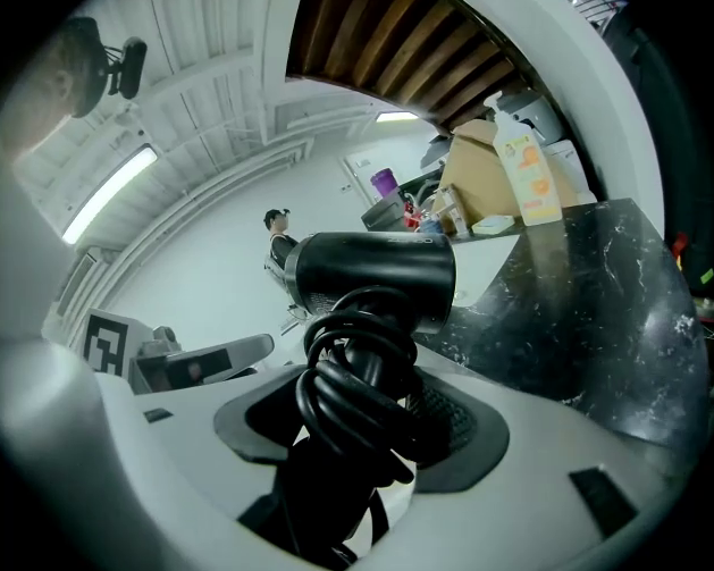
the black barrel at (x=376, y=278) or the spot at pixel (x=417, y=153) nearer camera	the black barrel at (x=376, y=278)
the spot at pixel (x=236, y=359) distance from viewpoint	5.1 in
camera range to the spot at pixel (x=312, y=275)	4.7 in
